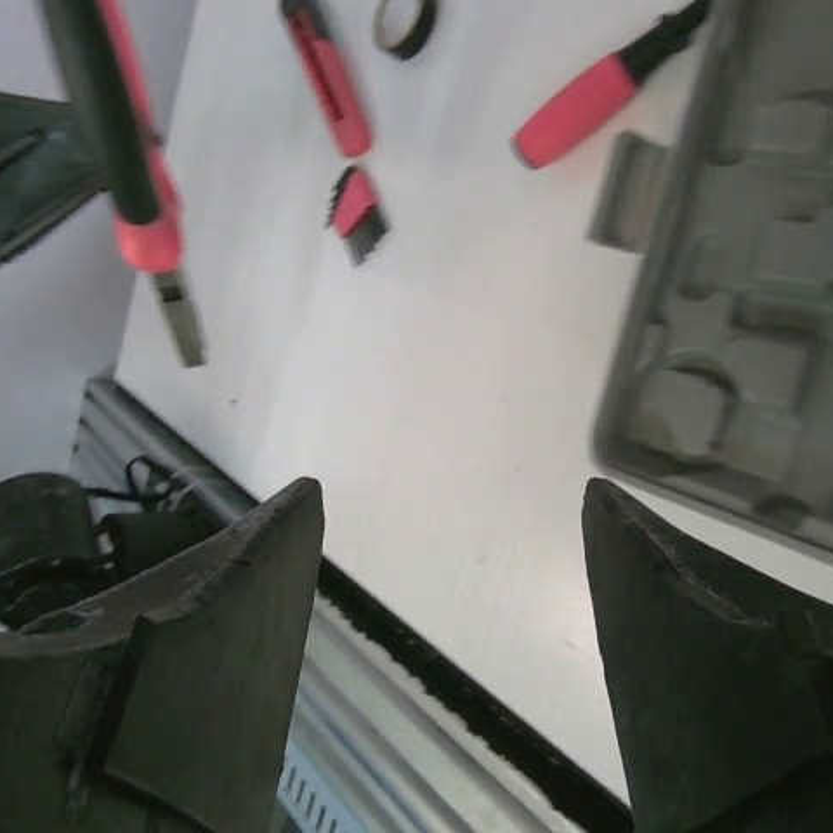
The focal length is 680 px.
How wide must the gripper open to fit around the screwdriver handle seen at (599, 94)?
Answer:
about 2.2 cm
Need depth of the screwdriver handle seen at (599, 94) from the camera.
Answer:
about 27.8 cm
